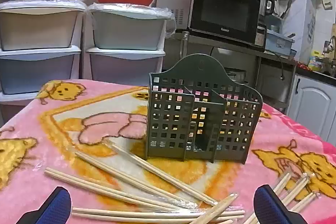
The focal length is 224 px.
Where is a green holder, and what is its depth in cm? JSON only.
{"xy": [200, 116], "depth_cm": 33.9}
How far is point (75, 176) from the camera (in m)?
0.277
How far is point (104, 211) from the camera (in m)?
0.221
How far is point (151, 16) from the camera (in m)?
0.782
